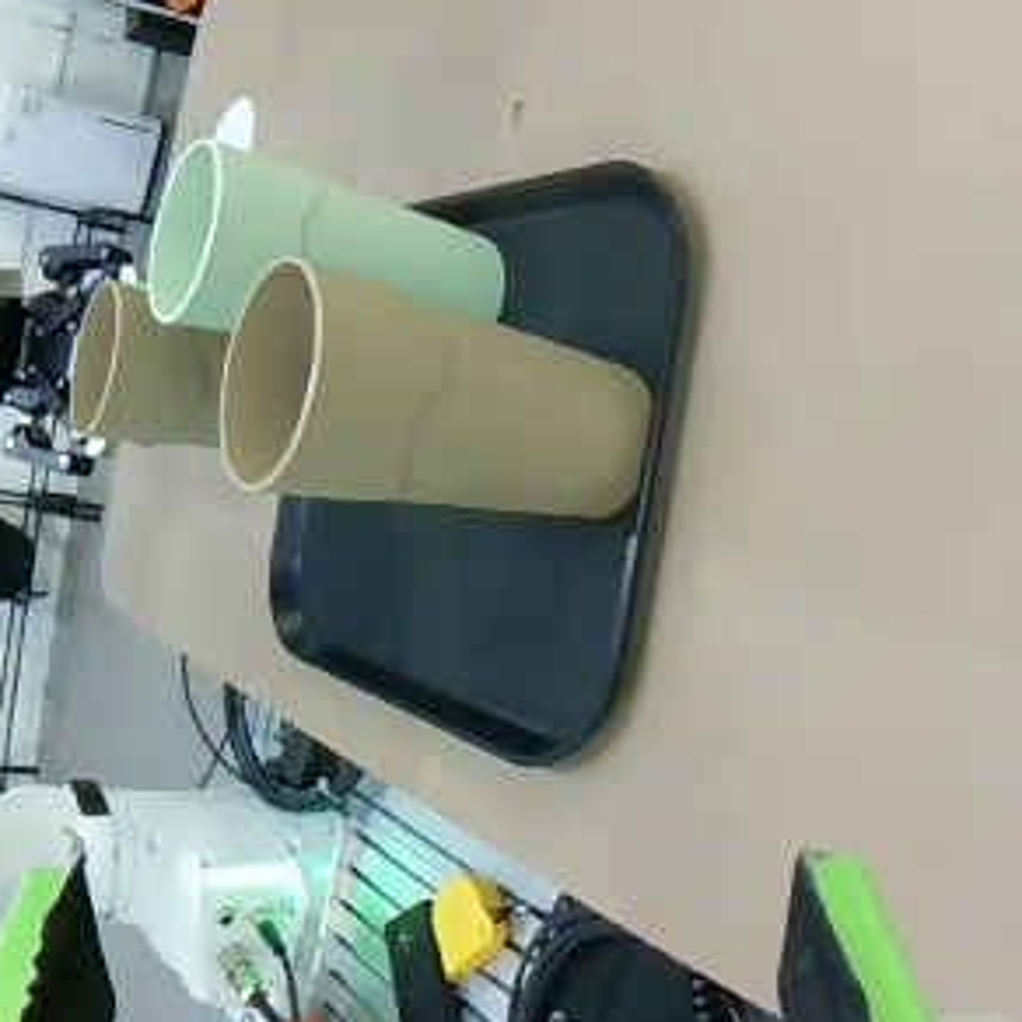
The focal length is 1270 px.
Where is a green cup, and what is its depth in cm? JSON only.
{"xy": [239, 215], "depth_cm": 52.7}
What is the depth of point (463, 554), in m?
0.62
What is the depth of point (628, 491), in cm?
50.8
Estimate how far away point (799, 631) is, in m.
0.43
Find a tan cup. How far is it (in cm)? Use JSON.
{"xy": [362, 390], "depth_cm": 42.5}
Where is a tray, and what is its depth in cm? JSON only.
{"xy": [488, 624], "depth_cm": 59.4}
